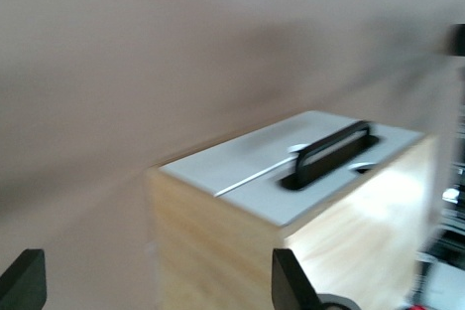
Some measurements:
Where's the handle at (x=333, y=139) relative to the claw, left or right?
right
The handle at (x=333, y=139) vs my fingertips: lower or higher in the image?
higher
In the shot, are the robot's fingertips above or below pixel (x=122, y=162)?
below
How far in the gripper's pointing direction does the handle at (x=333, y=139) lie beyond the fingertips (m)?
0.275 metres
